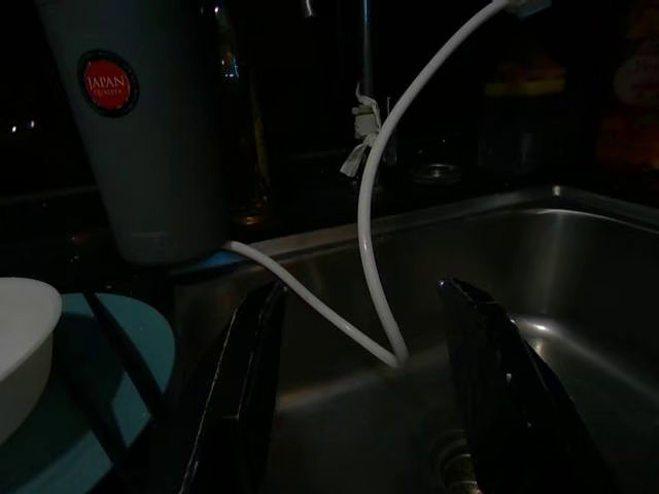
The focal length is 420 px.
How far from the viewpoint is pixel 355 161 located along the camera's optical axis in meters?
0.507

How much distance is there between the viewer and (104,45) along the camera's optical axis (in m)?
0.307

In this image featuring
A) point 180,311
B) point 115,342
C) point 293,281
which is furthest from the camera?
point 293,281

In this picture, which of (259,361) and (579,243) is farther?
(579,243)

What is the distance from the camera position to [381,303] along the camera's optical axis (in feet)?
1.134

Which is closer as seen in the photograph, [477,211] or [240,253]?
[240,253]

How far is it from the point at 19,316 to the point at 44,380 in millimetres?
42

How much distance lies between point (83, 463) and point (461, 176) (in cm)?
53.3

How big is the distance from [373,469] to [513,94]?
49.1cm

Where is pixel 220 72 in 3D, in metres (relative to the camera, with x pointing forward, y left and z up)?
(0.409, 0.106, 0.170)

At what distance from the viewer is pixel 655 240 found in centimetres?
46.1

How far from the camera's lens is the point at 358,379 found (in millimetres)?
518

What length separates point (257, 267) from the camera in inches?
17.85

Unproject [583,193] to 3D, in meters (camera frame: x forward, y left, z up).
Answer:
(0.552, -0.339, 0.069)

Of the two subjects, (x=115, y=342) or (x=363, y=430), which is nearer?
(x=115, y=342)

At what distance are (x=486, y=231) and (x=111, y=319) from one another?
44.0 centimetres

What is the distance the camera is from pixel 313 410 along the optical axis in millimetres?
491

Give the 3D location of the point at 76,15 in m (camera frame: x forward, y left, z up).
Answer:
(0.299, 0.181, 0.165)

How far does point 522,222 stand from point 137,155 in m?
0.463

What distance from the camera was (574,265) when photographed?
543 mm

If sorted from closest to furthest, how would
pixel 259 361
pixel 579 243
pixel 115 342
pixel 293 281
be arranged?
pixel 259 361 < pixel 115 342 < pixel 293 281 < pixel 579 243

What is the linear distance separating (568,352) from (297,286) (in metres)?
0.379

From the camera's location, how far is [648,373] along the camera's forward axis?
489 mm
